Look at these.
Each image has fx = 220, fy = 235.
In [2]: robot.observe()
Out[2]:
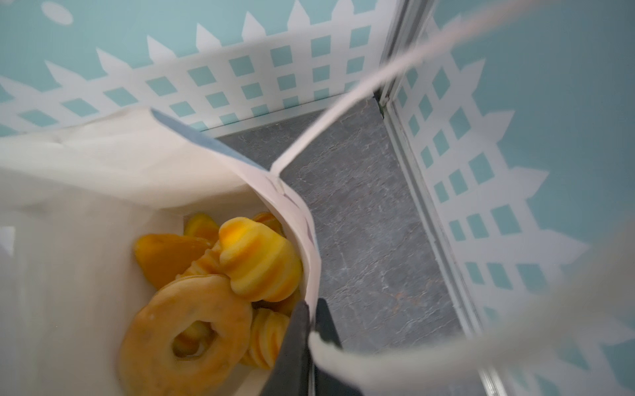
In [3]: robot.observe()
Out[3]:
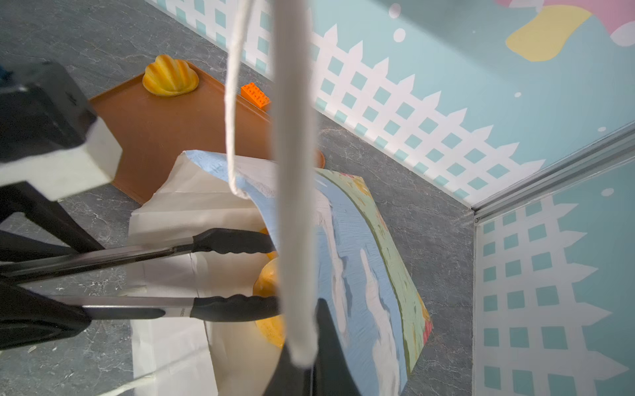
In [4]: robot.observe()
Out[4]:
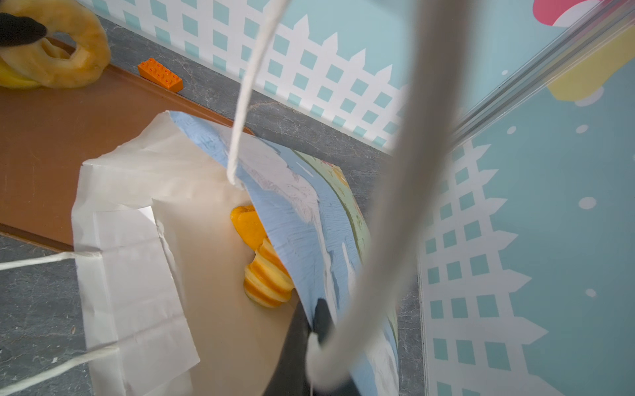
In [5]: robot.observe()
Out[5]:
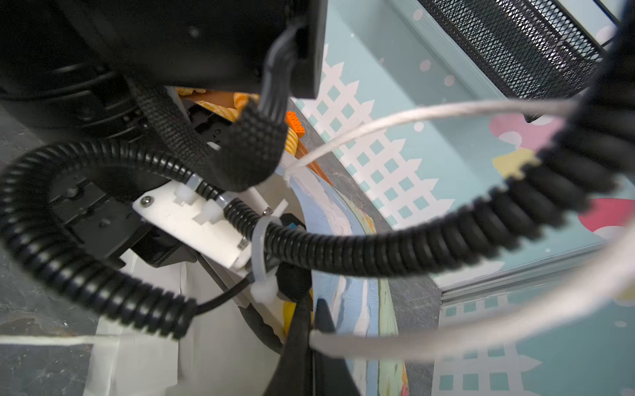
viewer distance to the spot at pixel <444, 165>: 21 in
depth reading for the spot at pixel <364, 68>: 21 in
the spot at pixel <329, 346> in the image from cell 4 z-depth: 3 in
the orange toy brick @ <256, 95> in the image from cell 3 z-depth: 18 in
